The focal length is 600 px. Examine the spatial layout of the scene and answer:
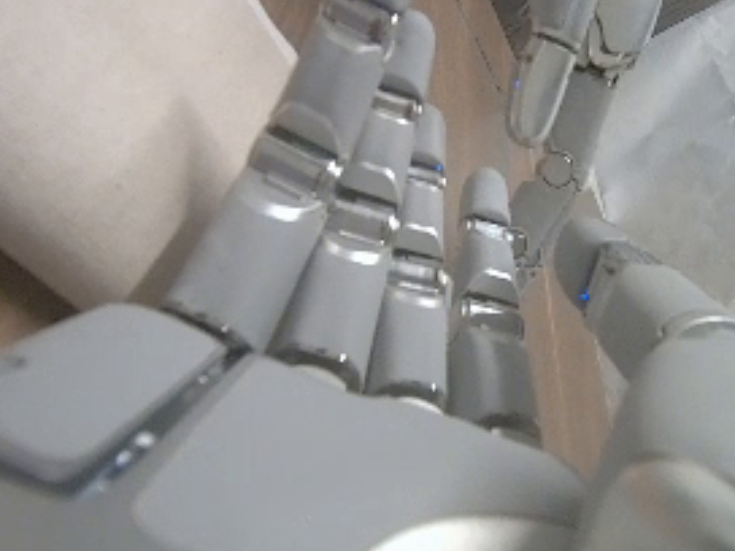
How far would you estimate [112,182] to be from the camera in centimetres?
13.0

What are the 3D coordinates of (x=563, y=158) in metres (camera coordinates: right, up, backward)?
(0.076, 0.042, -0.221)

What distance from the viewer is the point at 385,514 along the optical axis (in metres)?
0.062

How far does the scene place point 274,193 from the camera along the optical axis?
0.100m

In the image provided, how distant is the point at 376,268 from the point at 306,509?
5.4 cm

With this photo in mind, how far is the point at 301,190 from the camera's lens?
0.336 ft

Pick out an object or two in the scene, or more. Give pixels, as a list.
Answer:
- paper (9, 20)

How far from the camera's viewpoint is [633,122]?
84.4 cm

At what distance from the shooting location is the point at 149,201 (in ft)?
0.454

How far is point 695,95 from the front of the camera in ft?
2.560

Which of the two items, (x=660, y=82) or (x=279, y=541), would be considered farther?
(x=660, y=82)

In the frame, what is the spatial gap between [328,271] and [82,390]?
0.046 m

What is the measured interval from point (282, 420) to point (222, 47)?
0.149m

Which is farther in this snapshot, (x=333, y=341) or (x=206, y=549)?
(x=333, y=341)

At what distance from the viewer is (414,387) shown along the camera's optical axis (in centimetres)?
10.3

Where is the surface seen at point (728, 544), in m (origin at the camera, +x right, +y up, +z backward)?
(0.030, -0.021, -0.047)

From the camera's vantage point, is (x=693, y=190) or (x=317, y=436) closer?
(x=317, y=436)

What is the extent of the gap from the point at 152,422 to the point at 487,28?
0.670 meters
